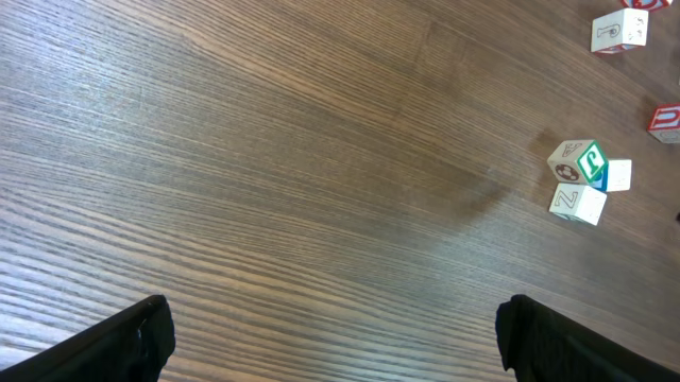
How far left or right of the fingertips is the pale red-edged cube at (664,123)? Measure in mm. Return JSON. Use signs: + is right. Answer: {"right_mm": 338}
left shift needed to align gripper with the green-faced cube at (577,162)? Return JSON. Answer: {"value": false}
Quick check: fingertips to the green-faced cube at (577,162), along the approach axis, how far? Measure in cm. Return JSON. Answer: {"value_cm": 21.3}
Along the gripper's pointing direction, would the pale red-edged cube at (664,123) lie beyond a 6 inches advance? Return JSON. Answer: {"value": true}
